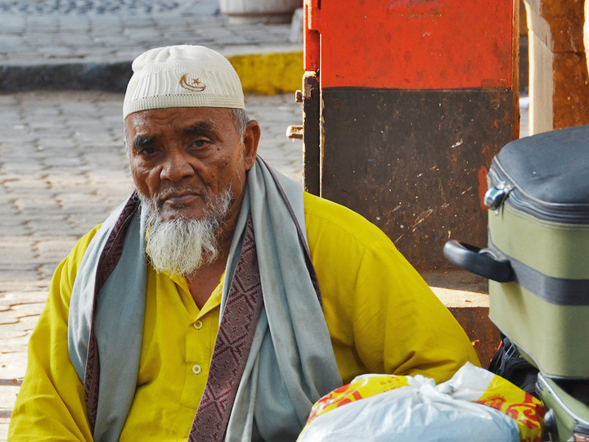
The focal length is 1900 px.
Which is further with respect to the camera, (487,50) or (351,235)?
(487,50)

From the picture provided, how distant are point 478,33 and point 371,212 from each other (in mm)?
714

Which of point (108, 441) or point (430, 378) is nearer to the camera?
point (430, 378)

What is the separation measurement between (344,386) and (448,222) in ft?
9.25

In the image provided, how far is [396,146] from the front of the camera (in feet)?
20.5

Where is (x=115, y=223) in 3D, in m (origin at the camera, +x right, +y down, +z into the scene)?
(-0.43, 0.01, 4.57)

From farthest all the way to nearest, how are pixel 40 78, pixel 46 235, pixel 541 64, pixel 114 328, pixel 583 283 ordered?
pixel 40 78
pixel 46 235
pixel 541 64
pixel 114 328
pixel 583 283

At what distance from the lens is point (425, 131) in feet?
20.4

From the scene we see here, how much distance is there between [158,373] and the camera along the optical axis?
14.3 ft

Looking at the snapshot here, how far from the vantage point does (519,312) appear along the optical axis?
11.3 feet

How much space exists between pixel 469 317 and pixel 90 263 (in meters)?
1.77

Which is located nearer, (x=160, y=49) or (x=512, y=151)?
(x=512, y=151)

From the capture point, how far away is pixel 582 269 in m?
3.05

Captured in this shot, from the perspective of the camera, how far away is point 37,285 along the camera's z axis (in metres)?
9.66

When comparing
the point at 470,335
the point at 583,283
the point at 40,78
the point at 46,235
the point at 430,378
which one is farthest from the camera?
the point at 40,78

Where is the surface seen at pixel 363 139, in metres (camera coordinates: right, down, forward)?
(0.23, -0.27, 6.23)

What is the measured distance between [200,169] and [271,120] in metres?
11.8

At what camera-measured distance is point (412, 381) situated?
11.8 ft

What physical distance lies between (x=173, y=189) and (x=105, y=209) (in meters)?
7.56

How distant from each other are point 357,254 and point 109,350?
1.99ft

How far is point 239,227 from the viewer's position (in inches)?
174

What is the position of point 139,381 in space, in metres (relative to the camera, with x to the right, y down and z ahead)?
(-0.36, 0.37, 4.39)

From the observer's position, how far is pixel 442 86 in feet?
20.1
